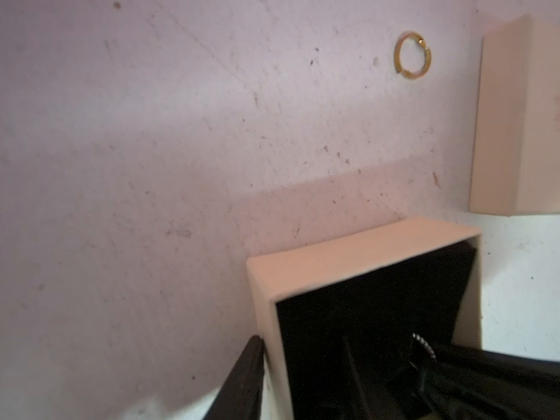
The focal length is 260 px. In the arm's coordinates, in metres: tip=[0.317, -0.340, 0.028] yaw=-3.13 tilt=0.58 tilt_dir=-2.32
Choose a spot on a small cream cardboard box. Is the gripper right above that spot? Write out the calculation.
Small cream cardboard box: at (548, 79)
Going straight down, the gripper lands at: (302, 352)
Offset right in the image: about 0.123 m
Offset up in the image: about 0.104 m
Image right, in the arm's axes = (cos(yaw), sin(yaw)) = (cos(-3.13), sin(-3.13)) = (-1.000, -0.012)
Image up, in the arm's axes = (-sin(yaw), cos(yaw)) = (0.012, -1.000)
Move = offset right * image right + offset up * image up = 0.123 * (-1.000, -0.012) + 0.104 * (0.012, -1.000) = (-0.122, -0.105) m
Goal = tip + move = (0.317, -0.340) + (-0.122, -0.105) = (0.195, -0.445) m
Length of the move = sqrt((-0.122)^2 + (-0.105)^2) = 0.161 m
Lined up (within 0.02 m)? 0.161 >= 0.02, so no
